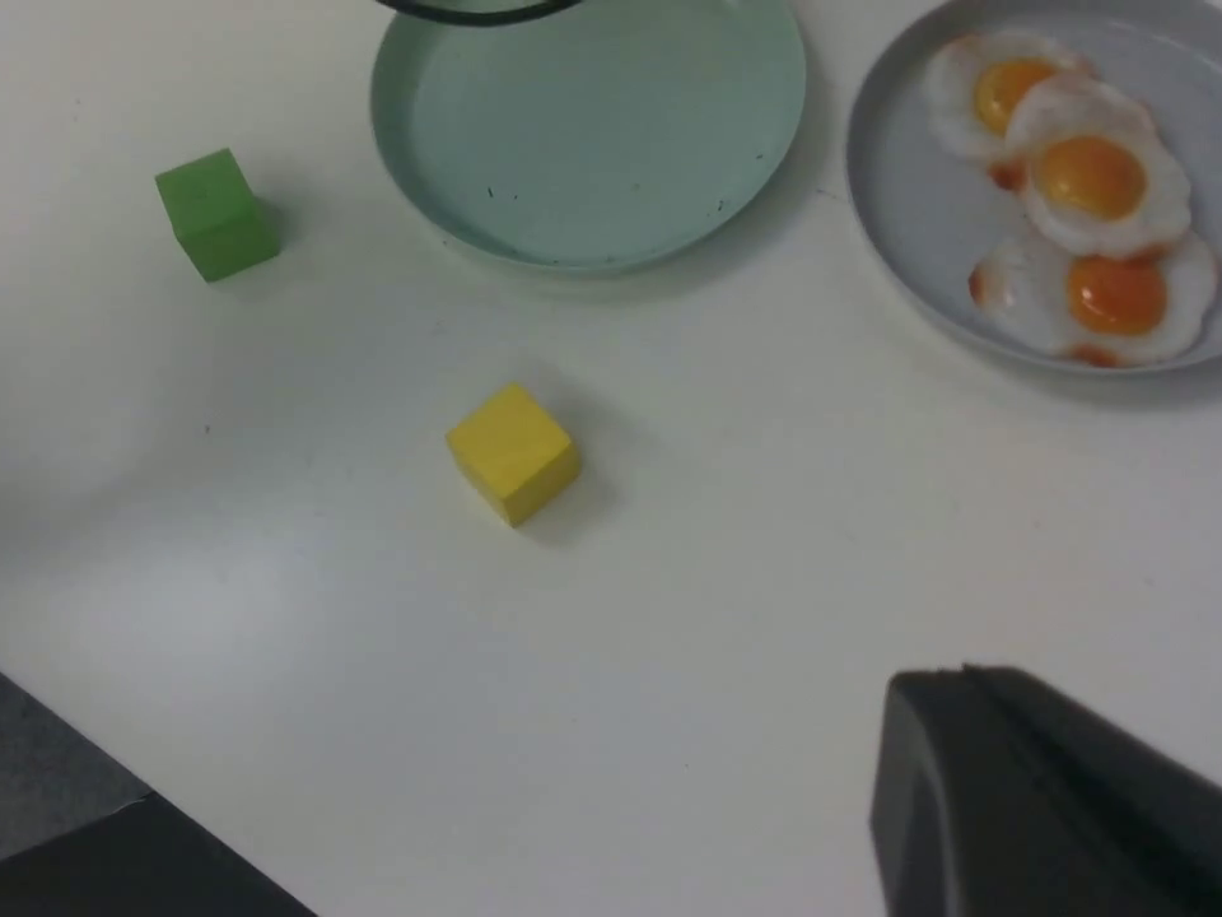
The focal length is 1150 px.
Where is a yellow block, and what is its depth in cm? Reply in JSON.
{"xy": [513, 450], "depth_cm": 42.6}
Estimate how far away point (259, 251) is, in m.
0.500
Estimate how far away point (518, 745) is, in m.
0.422
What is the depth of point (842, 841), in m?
0.399
